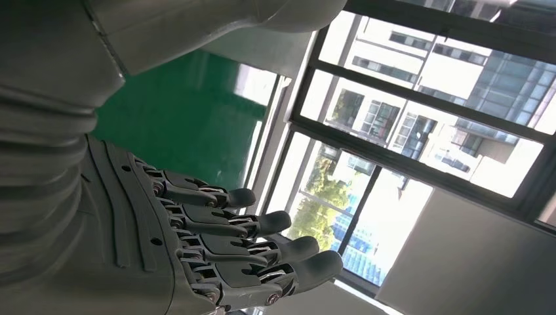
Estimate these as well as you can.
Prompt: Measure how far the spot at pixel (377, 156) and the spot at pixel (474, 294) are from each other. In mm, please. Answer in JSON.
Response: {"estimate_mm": 1287}

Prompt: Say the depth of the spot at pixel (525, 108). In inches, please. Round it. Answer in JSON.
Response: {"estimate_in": 80}

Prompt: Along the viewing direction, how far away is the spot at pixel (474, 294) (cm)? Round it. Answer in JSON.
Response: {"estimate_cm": 216}

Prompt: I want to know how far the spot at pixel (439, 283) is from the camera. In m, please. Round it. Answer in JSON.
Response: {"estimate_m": 2.25}

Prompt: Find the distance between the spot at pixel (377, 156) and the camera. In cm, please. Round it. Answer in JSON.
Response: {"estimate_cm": 245}

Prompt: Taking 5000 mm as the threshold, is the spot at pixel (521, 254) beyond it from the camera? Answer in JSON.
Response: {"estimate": false}

